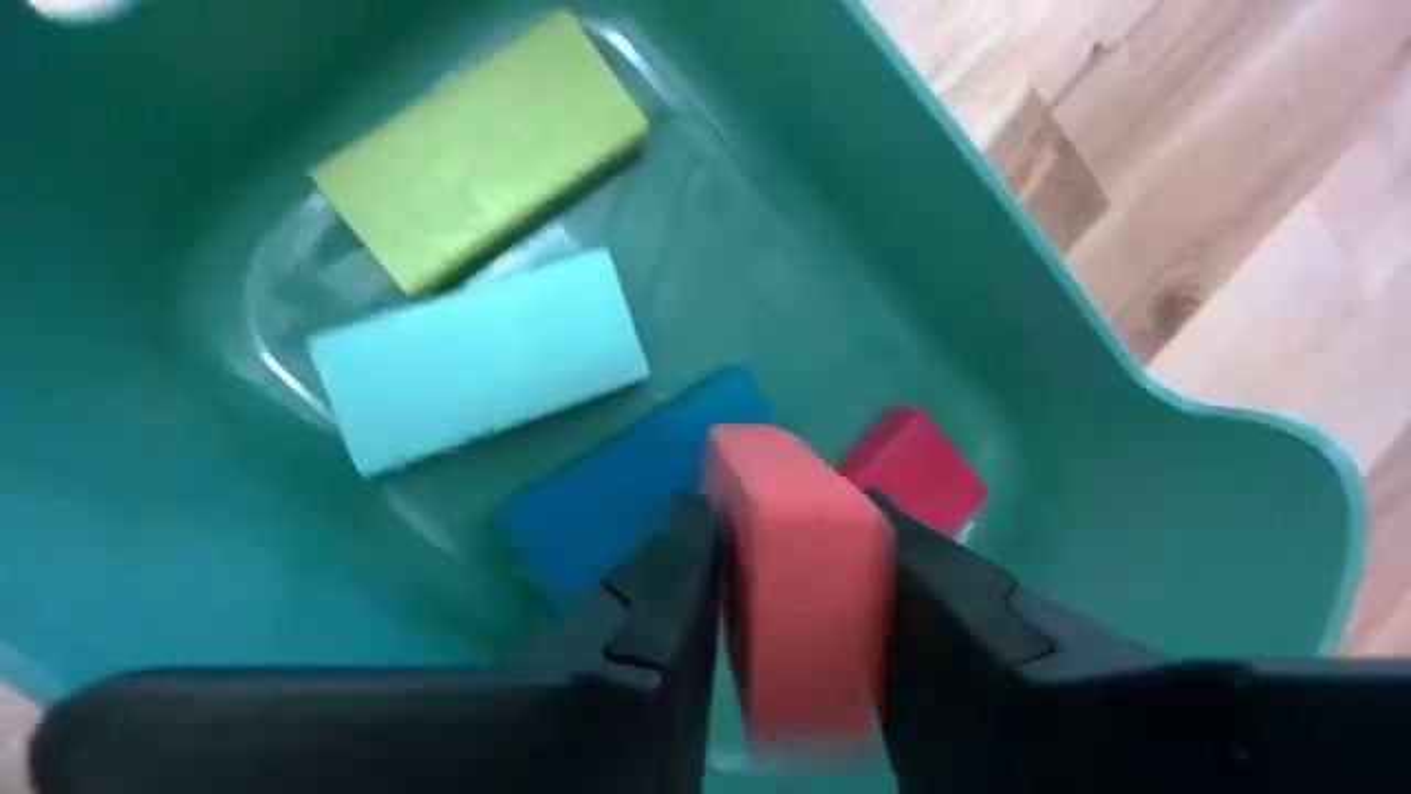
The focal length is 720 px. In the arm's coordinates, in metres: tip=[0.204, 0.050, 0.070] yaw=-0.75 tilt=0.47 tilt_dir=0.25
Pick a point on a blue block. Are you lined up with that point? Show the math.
Blue block: pixel (600, 497)
Spot straight below the gripper: (684, 495)
Error right in the image ≈ -0.021 m
Error up in the image ≈ 0.001 m
Image right, in the arm's axes = (cos(yaw), sin(yaw)) = (cos(-0.75), sin(-0.75)) = (0.732, -0.682)
Image up, in the arm's axes = (-sin(yaw), cos(yaw)) = (0.682, 0.732)
Move = error right × image right + error up × image up = -0.021 × (0.732, -0.682) + 0.001 × (0.682, 0.732) = (-0.015, 0.015) m
Goal = tip + move = (0.204, 0.050) + (-0.015, 0.015) = (0.189, 0.065) m
Length of the move = √((-0.015)² + 0.015²) = 0.021 m
Lined up (within 0.02 m)? 0.021 ≥ 0.02, so no
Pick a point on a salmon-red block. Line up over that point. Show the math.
Salmon-red block: pixel (796, 578)
Spot straight below the gripper: (684, 495)
Error right in the image ≈ -0.009 m (as if seen from straight overhead; perspective puts the point's pixel right of the landing spot)
Error up in the image ≈ -0.001 m
Image right, in the arm's axes = (cos(yaw), sin(yaw)) = (cos(-0.75), sin(-0.75)) = (0.732, -0.682)
Image up, in the arm's axes = (-sin(yaw), cos(yaw)) = (0.682, 0.732)
Move = error right × image right + error up × image up = -0.009 × (0.732, -0.682) + (-0.001) × (0.682, 0.732) = (-0.007, 0.005) m
Goal = tip + move = (0.204, 0.050) + (-0.007, 0.005) = (0.197, 0.055) m
Length of the move = √((-0.007)² + 0.005²) = 0.009 m
Lined up before the move (within 0.02 m)? 0.009 < 0.02, so yes
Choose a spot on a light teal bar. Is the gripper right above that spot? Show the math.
Light teal bar: pixel (477, 384)
Spot straight below the gripper: (684, 495)
Error right in the image ≈ -0.046 m
Error up in the image ≈ 0.024 m
Image right, in the arm's axes = (cos(yaw), sin(yaw)) = (cos(-0.75), sin(-0.75)) = (0.732, -0.682)
Image up, in the arm's axes = (-sin(yaw), cos(yaw)) = (0.682, 0.732)
Move = error right × image right + error up × image up = -0.046 × (0.732, -0.682) + 0.024 × (0.682, 0.732) = (-0.017, 0.049) m
Goal = tip + move = (0.204, 0.050) + (-0.017, 0.049) = (0.187, 0.099) m
Length of the move = √((-0.017)² + 0.049²) = 0.052 m
Lined up (within 0.02 m)? 0.052 ≥ 0.02, so no
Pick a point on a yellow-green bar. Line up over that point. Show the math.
Yellow-green bar: pixel (479, 151)
Spot straight below the gripper: (684, 495)
Error right in the image ≈ -0.046 m
Error up in the image ≈ 0.070 m
Image right, in the arm's axes = (cos(yaw), sin(yaw)) = (cos(-0.75), sin(-0.75)) = (0.732, -0.682)
Image up, in the arm's axes = (-sin(yaw), cos(yaw)) = (0.682, 0.732)
Move = error right × image right + error up × image up = -0.046 × (0.732, -0.682) + 0.070 × (0.682, 0.732) = (0.014, 0.083) m
Goal = tip + move = (0.204, 0.050) + (0.014, 0.083) = (0.218, 0.133) m
Length of the move = √(0.014² + 0.083²) = 0.084 m
Lined up before the move (within 0.02 m)? 0.084 ≥ 0.02, so no
